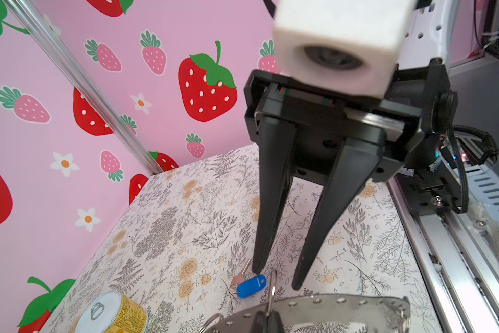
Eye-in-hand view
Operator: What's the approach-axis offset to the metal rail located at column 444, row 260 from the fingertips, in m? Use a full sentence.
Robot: Along the gripper's pointing direction, the metal rail located at column 444, row 260 lies ahead of the fingertips by 0.146 metres.
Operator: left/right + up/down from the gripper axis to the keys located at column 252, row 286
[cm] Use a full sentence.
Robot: Move the gripper 2.1 centimetres to the left and 18.4 centimetres down.
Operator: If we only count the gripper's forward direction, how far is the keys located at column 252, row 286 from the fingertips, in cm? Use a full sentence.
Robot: Moving straight along its axis, the tool tip reaches the level of the keys located at column 252, row 286 after 18.8 centimetres.
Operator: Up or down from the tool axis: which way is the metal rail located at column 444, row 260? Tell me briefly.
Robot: It's down.
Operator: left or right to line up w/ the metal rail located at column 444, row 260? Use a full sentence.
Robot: Relative to the gripper, the metal rail located at column 444, row 260 is on the right.
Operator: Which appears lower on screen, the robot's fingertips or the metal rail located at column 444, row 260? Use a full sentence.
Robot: The robot's fingertips are lower in the frame.
